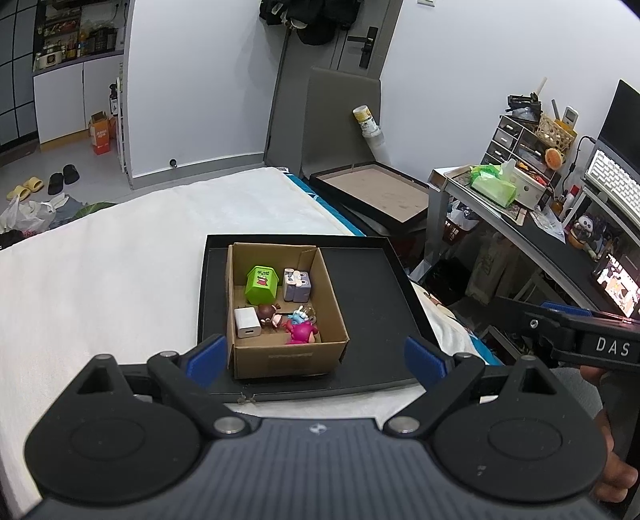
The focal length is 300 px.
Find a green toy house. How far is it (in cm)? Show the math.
Location: (262, 284)
Edges: (258, 305), (264, 266)
Span in the image = sqrt((264 - 258)**2 + (305 - 266)**2) = 39 px
Physical span ~ 6.9 cm
Depth = focal length * physical span / span in the image = 300 * 6.9 / 39 = 53.1 cm
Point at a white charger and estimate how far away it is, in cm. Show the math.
Location: (247, 322)
Edges: (245, 307), (249, 337)
Span in the image = sqrt((249 - 245)**2 + (337 - 307)**2) = 30 px
Physical span ~ 5.0 cm
Depth = focal length * physical span / span in the image = 300 * 5.0 / 30 = 50.0 cm
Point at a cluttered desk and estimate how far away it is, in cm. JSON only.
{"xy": [520, 208], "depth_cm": 58.6}
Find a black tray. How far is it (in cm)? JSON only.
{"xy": [368, 288], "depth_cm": 62.2}
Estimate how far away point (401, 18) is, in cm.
88.9
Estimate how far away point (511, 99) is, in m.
0.658
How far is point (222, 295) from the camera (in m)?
0.527
